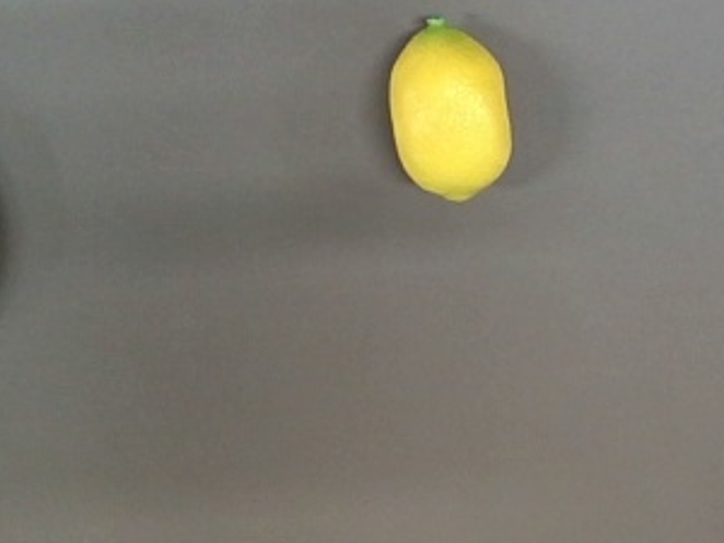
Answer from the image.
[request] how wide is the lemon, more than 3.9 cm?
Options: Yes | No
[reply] Yes
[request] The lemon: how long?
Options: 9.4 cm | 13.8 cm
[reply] 9.4 cm
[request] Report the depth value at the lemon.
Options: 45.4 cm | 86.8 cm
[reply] 45.4 cm
